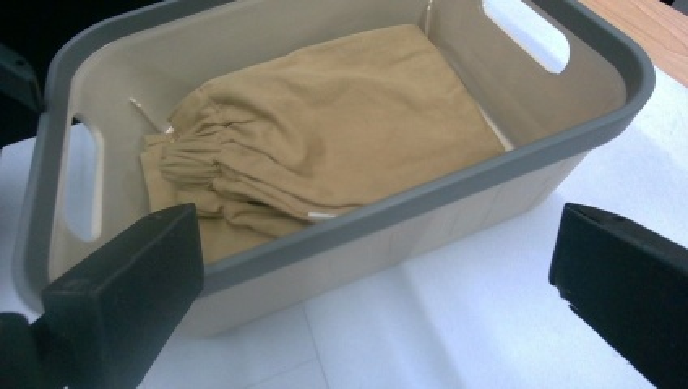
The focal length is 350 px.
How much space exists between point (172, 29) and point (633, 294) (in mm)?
264

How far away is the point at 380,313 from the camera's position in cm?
19.1

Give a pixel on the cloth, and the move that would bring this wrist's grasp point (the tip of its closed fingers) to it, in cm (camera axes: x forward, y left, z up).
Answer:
(341, 122), offset (11.8, 1.0, 5.3)

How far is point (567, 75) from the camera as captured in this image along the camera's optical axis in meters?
0.19

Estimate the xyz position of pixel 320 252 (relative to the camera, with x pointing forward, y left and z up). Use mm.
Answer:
(132, 9, -22)

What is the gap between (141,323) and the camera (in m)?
0.07

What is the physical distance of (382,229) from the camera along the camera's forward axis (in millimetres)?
134

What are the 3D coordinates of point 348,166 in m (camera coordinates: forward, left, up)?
(0.219, -0.003, 0.017)

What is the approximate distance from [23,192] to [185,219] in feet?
0.91

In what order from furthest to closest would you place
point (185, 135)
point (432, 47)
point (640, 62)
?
point (432, 47) > point (185, 135) > point (640, 62)

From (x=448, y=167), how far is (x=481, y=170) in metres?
0.09

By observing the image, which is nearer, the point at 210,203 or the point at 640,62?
the point at 640,62

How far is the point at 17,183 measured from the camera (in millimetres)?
270

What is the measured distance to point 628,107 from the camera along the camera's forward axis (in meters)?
0.14

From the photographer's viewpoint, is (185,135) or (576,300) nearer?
(576,300)

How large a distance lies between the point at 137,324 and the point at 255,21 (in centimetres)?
23.0

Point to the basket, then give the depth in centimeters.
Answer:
(453, 190), 13.2 centimeters

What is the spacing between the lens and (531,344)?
0.578 ft

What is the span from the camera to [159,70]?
244mm
